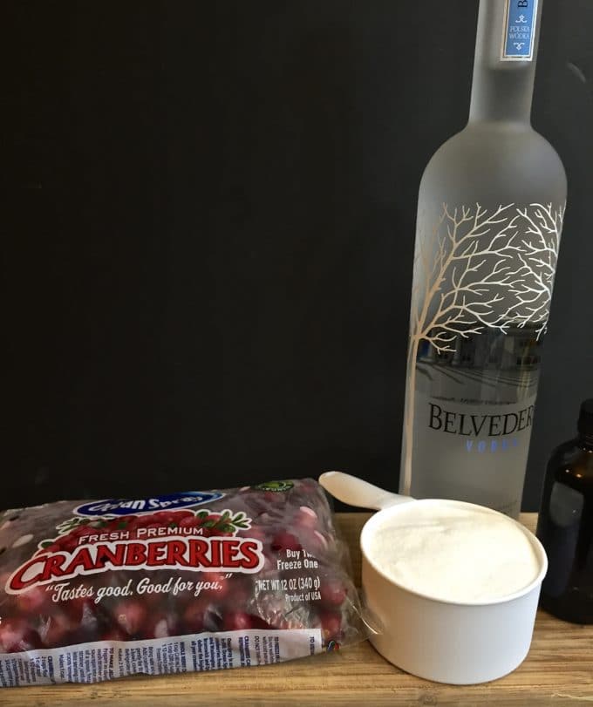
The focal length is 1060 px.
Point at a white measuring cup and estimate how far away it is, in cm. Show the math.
Position in the image: (432, 618)
Opposite edges: (319, 477), (506, 674)
Size in pixels = √((506 − 319)² + (674 − 477)²) = 272 px
Real size ≈ 12.7 cm
Depth = focal length × real size ÷ size in pixels = 1060 × 12.7 ÷ 272 = 49.5 cm
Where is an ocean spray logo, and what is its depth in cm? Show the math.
Position in the image: (147, 503)
Opposite edges: (74, 512), (222, 496)
Size in pixels = √((222 − 74)² + (512 − 496)²) = 149 px
Real size ≈ 8.2 cm
Depth = focal length × real size ÷ size in pixels = 1060 × 8.2 ÷ 149 = 58.3 cm
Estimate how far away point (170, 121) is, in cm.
59.7
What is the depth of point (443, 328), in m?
0.565
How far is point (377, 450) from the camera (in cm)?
66.8
